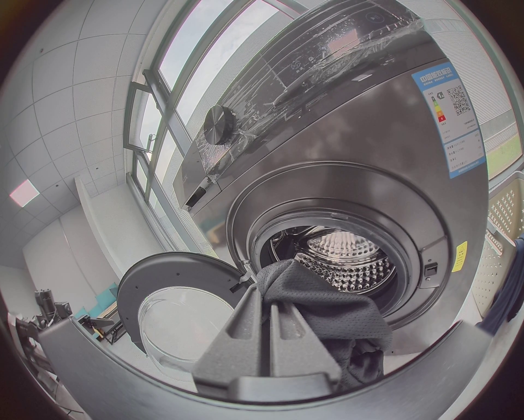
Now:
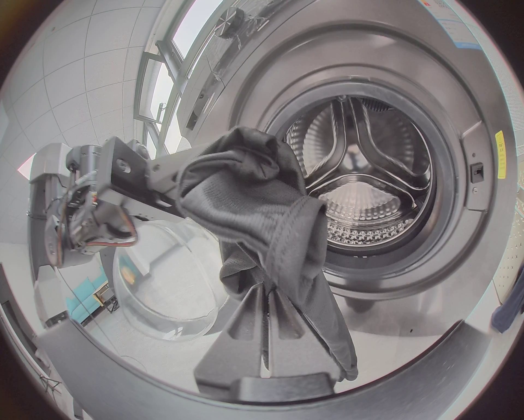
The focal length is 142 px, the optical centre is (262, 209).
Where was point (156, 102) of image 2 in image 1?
[145, 132]
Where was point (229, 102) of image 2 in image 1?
[226, 203]
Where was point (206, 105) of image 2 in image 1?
[205, 196]
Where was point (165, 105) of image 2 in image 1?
[154, 136]
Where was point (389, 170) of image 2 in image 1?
hidden
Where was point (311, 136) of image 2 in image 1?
hidden
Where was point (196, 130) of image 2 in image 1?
[196, 209]
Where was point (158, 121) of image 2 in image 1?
[148, 151]
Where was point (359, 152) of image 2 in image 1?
hidden
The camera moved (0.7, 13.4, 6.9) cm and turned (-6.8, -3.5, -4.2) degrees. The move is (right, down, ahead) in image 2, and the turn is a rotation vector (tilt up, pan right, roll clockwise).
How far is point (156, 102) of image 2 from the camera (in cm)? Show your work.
Match in image 1: (145, 132)
Lens distortion: too large to triangulate
Depth ≈ 159.6 cm
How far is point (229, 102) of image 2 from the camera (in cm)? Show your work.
Match in image 1: (226, 203)
Lens distortion: too large to triangulate
Depth ≈ 20.3 cm
